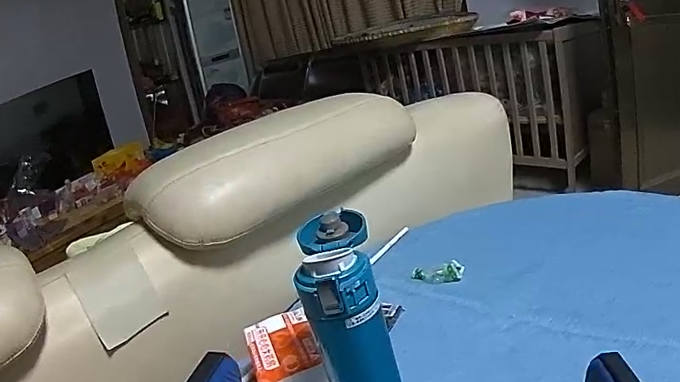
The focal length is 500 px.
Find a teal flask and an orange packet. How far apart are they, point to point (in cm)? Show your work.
Teal flask: pixel (358, 350), depth: about 39.3 cm
Orange packet: pixel (281, 354), depth: about 51.3 cm
Gap across the image: about 10.3 cm
Depth gap = 51.3 - 39.3 = 12.0 cm
Straight-line distance = sqrt(gap across the image^2 + depth gap^2) = sqrt(10.3^2 + 12.0^2) = 15.8 cm
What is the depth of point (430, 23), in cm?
257.2
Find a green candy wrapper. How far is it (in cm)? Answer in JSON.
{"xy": [439, 271], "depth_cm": 75.9}
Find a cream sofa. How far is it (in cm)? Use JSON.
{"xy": [86, 302], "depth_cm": 54.8}
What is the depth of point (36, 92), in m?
3.040
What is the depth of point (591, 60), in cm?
221.1
